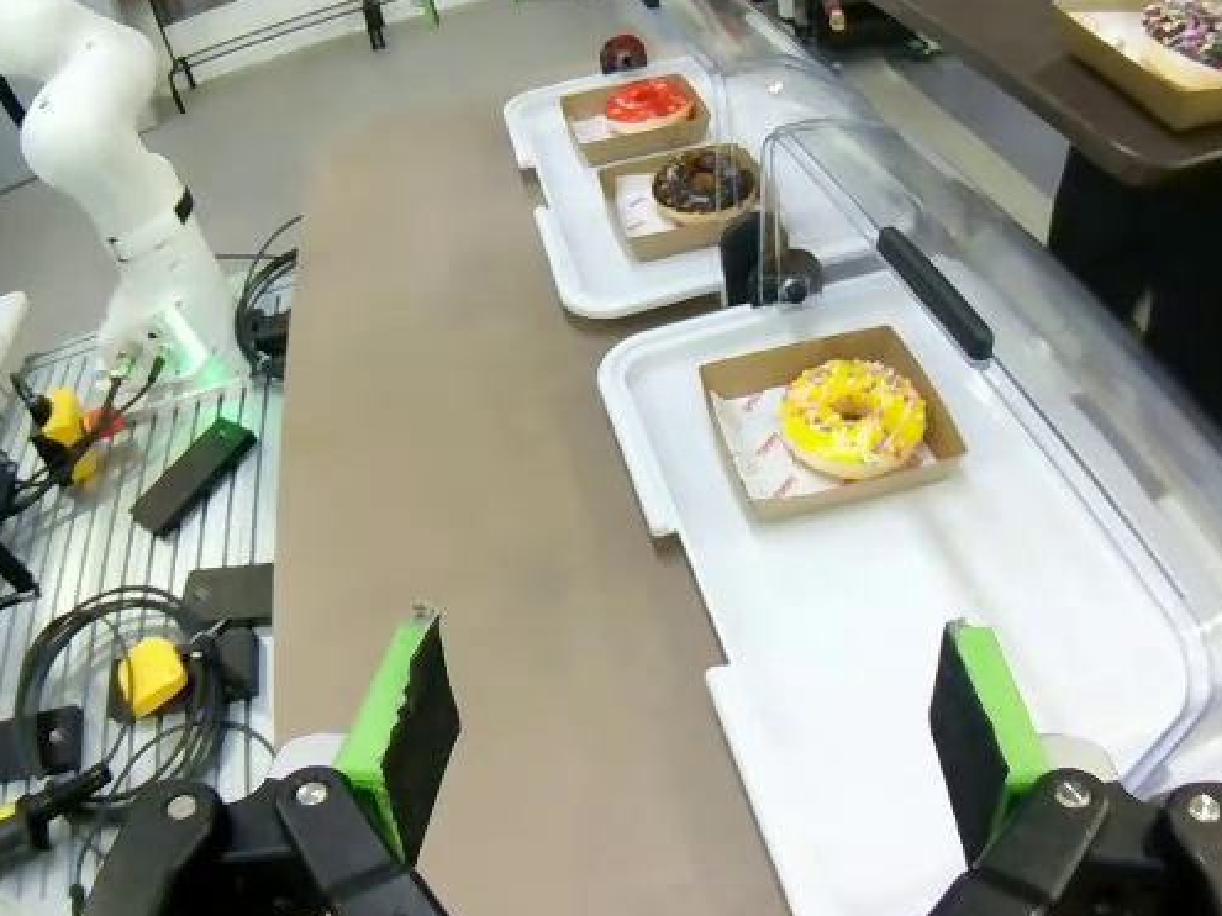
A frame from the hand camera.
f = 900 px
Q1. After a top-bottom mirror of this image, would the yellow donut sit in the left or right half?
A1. Right.

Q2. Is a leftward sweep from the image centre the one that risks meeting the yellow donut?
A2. No.

